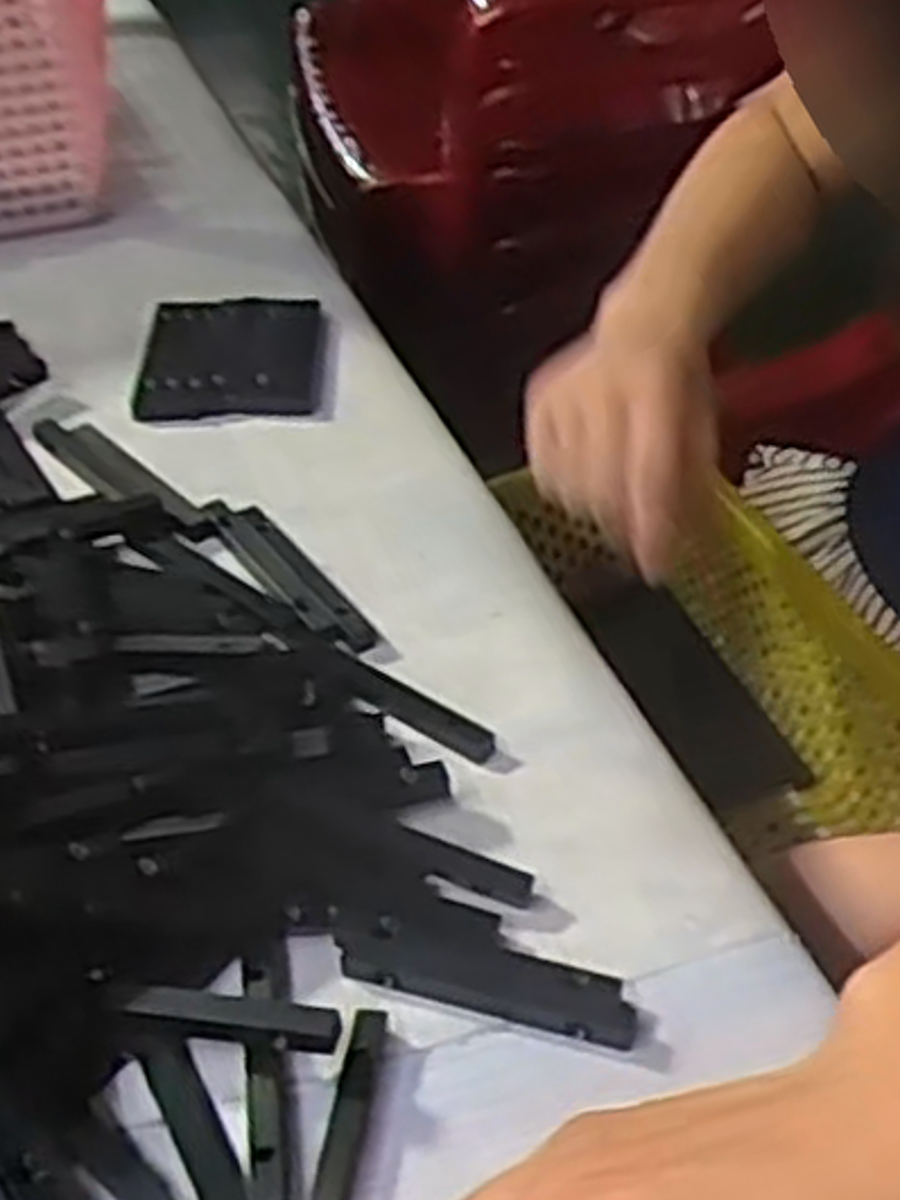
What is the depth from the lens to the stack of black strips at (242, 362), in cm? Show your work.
Edges: (139, 365), (328, 357)
True size across the view ≈ 7.2 cm
Size in pixels = √((328 - 139)² + (365 - 357)²) = 189 px
Focal length ≈ 1510 px
Depth = focal length × true size / size in pixels = 1510 × 7.2 / 189 = 57.5 cm
